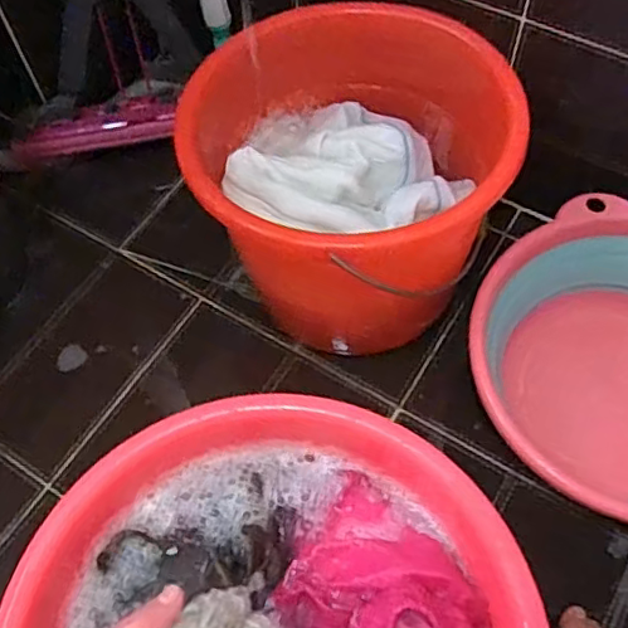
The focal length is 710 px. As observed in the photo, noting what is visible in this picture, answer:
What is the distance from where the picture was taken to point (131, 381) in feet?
3.02

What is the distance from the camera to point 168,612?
41.2 cm

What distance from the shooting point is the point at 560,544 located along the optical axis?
2.610 feet

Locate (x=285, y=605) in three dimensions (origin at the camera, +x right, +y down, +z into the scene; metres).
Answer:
(-0.021, 0.209, 0.514)

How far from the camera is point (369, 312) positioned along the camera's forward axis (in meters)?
0.90

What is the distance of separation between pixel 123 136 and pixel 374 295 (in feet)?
1.47

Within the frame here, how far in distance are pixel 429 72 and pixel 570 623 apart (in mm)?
595

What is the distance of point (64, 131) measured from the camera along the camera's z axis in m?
1.00

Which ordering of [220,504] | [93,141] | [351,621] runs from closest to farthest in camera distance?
1. [351,621]
2. [220,504]
3. [93,141]

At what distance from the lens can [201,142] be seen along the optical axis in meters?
0.74

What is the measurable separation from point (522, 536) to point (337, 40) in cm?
59.7

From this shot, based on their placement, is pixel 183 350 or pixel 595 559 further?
pixel 183 350

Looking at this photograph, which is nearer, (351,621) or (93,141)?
(351,621)

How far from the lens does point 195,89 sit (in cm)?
73.3

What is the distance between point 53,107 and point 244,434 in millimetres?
653

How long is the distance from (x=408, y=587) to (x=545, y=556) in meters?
0.36

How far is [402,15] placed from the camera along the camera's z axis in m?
0.76

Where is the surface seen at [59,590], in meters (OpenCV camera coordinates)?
(-0.179, 0.195, 0.505)

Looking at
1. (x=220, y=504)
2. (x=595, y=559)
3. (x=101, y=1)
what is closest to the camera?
(x=220, y=504)

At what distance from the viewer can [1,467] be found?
0.93 m

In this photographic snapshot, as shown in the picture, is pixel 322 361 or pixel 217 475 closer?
pixel 217 475

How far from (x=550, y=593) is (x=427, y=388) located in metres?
0.26

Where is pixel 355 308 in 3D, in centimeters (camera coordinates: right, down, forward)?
(5.2, -0.6, 90.2)
